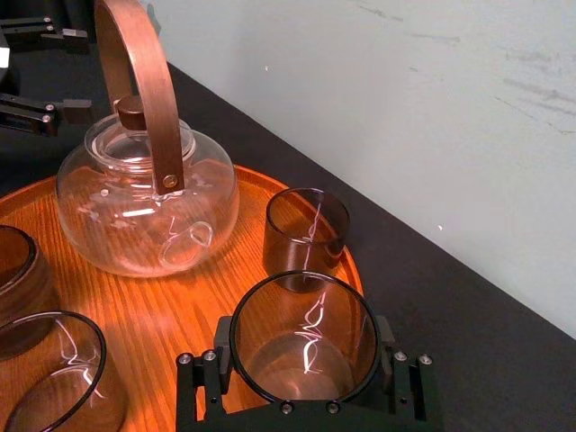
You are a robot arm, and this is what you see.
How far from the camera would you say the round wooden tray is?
25.5 cm.

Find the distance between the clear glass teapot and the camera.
24.3 cm.

